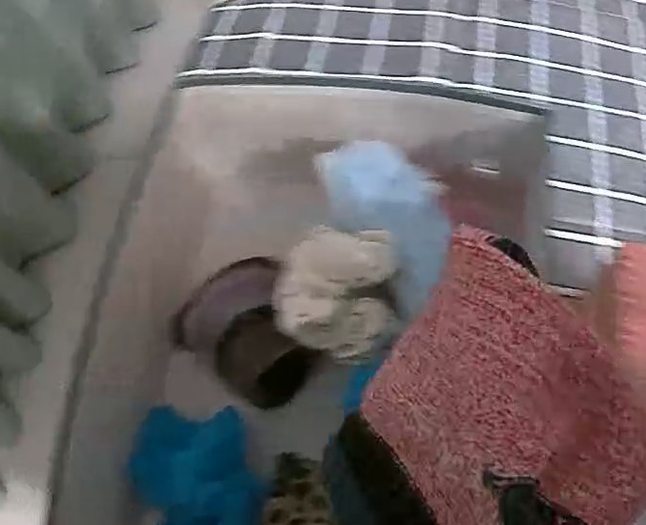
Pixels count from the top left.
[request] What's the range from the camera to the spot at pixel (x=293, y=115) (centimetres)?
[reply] About 34.4cm from the camera.
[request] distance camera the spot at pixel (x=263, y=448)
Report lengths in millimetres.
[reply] The spot at pixel (x=263, y=448) sits about 309mm away.
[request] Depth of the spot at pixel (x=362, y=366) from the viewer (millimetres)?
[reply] Somewhere near 322mm.
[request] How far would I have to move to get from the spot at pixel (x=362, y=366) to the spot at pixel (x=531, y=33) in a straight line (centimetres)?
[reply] 29.8cm or so.
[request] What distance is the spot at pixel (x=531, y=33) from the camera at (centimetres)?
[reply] I'd estimate 42.9cm.
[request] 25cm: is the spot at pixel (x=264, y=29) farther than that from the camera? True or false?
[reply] True
